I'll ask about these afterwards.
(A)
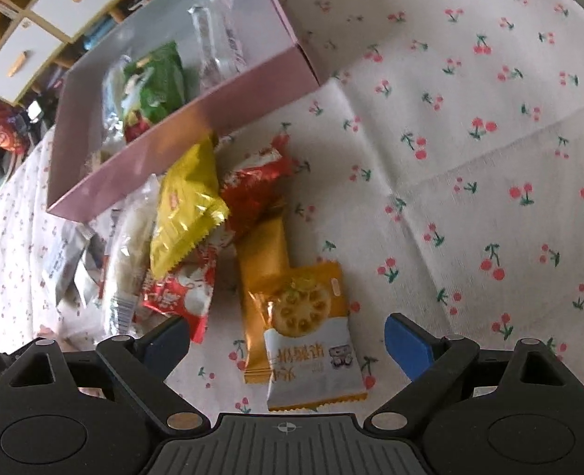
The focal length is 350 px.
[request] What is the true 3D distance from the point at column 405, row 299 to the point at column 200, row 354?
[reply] ~12.6 cm
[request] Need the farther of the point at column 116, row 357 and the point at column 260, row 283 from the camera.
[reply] the point at column 260, row 283
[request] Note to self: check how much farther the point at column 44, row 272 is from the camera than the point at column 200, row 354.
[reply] ~7.7 cm
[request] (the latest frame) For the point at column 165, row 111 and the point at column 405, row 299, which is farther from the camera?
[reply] the point at column 165, row 111
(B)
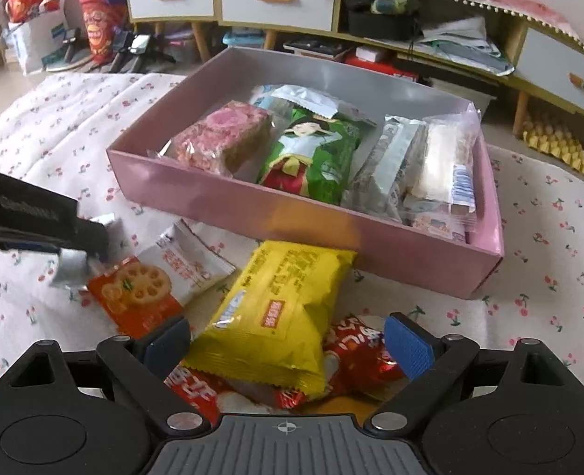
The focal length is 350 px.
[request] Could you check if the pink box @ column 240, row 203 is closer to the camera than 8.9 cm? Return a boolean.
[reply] false
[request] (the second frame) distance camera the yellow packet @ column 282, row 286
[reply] ~15.3 cm
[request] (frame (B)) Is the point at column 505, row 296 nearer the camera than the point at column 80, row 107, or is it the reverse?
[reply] the point at column 505, row 296
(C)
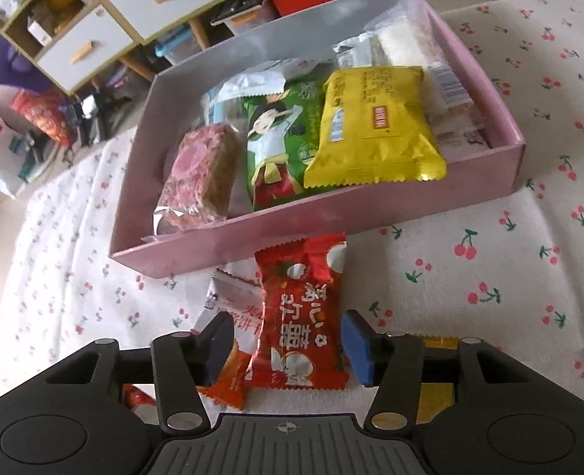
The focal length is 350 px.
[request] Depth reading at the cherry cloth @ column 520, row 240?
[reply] ~15.3 cm
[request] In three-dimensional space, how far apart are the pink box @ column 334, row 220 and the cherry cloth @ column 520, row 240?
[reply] ~10.1 cm
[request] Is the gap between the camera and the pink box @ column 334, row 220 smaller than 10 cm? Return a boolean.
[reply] false
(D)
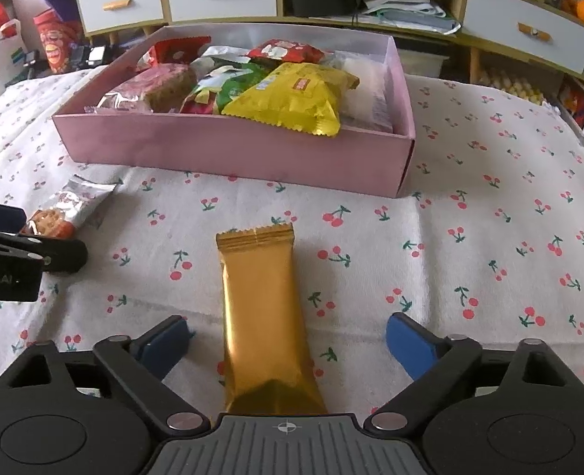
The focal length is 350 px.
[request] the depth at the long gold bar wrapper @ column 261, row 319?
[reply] ~14.1 cm
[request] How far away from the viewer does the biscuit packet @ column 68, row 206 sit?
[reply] ~18.1 cm
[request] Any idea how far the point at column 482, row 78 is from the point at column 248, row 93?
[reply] ~109.8 cm
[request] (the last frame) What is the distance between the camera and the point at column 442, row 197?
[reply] ~20.4 cm
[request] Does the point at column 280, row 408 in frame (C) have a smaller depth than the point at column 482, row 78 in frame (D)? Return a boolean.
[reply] true
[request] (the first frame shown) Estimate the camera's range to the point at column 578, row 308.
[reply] ~12.4 cm
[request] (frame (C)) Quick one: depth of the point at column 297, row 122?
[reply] ~18.3 cm
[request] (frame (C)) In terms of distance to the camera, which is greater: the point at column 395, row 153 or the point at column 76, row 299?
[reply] the point at column 76, row 299
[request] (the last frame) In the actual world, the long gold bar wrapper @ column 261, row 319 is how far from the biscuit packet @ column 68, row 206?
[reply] ~14.0 cm
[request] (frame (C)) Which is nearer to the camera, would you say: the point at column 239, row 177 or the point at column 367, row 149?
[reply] the point at column 367, row 149
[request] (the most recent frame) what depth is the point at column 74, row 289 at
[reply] ~15.9 cm
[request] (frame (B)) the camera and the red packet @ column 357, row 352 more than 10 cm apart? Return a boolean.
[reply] true
